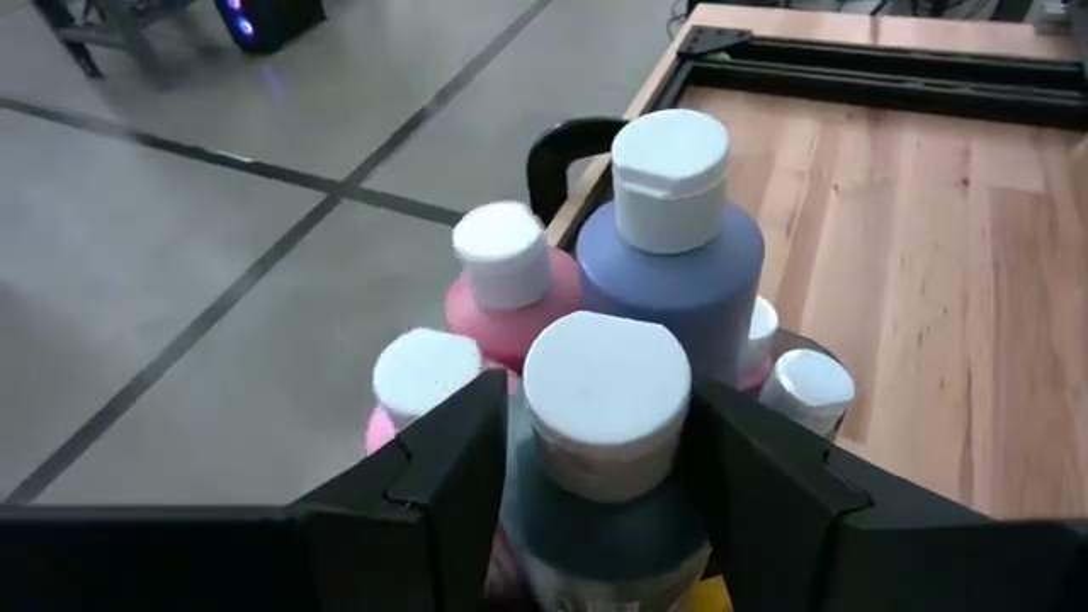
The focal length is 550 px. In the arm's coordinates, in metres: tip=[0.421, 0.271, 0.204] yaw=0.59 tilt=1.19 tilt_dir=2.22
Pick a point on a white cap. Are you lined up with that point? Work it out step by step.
White cap: at (607, 383)
Where the gripper would land, going straight down: (598, 406)
Error right in the picture ≈ 0.003 m
Error up in the picture ≈ -0.008 m, after correcting for the viewing angle (in raw pixels, the point is above the landing spot)
Picture right, in the arm's axes = (cos(yaw), sin(yaw)) = (cos(0.59), sin(0.59)) = (0.831, 0.556)
Picture up, in the arm's axes = (-sin(yaw), cos(yaw)) = (-0.556, 0.831)
Move = error right · picture right + error up · picture up = 0.003 · (0.831, 0.556) + (-0.008) · (-0.556, 0.831) = (0.007, -0.005) m
Target = tip + move = (0.421, 0.271) + (0.007, -0.005) = (0.428, 0.266) m
Distance to move = √(0.007² + (-0.005)²) = 0.009 m
Lined up (within 0.02 m)? 0.009 < 0.02, so yes
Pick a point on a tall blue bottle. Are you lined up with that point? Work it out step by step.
Tall blue bottle: at (668, 255)
Where the gripper would land, going straight down: (598, 406)
Error right in the picture ≈ 0.021 m
Error up in the picture ≈ 0.042 m
Picture right, in the arm's axes = (cos(yaw), sin(yaw)) = (cos(0.59), sin(0.59)) = (0.831, 0.556)
Picture up, in the arm's axes = (-sin(yaw), cos(yaw)) = (-0.556, 0.831)
Move = error right · picture right + error up · picture up = 0.021 · (0.831, 0.556) + 0.042 · (-0.556, 0.831) = (-0.006, 0.047) m
Target = tip + move = (0.421, 0.271) + (-0.006, 0.047) = (0.415, 0.318) m
Distance to move = √((-0.006)² + 0.047²) = 0.047 m
Lined up (within 0.02 m)? 0.047 ≥ 0.02, so no
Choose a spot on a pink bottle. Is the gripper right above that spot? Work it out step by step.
Pink bottle: at (502, 279)
Where the gripper would land, going straight down: (598, 406)
Error right in the picture ≈ -0.025 m
Error up in the picture ≈ 0.055 m
Picture right, in the arm's axes = (cos(yaw), sin(yaw)) = (cos(0.59), sin(0.59)) = (0.831, 0.556)
Picture up, in the arm's axes = (-sin(yaw), cos(yaw)) = (-0.556, 0.831)
Move = error right · picture right + error up · picture up = -0.025 · (0.831, 0.556) + 0.055 · (-0.556, 0.831) = (-0.051, 0.032) m
Target = tip + move = (0.421, 0.271) + (-0.051, 0.032) = (0.370, 0.303) m
Distance to move = √((-0.051)² + 0.032²) = 0.060 m
Lined up (within 0.02 m)? 0.060 ≥ 0.02, so no
